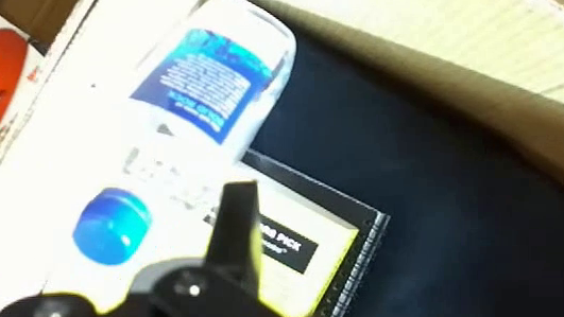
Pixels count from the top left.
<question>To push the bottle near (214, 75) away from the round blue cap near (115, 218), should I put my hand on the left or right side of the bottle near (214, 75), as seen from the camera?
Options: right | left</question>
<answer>left</answer>
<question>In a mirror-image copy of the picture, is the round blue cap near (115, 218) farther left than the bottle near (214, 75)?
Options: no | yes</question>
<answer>no</answer>
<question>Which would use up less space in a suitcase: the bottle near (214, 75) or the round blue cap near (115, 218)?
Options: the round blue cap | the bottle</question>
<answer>the round blue cap</answer>
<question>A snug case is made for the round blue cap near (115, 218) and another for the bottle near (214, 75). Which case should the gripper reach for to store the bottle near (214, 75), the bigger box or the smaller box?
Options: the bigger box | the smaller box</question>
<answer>the bigger box</answer>
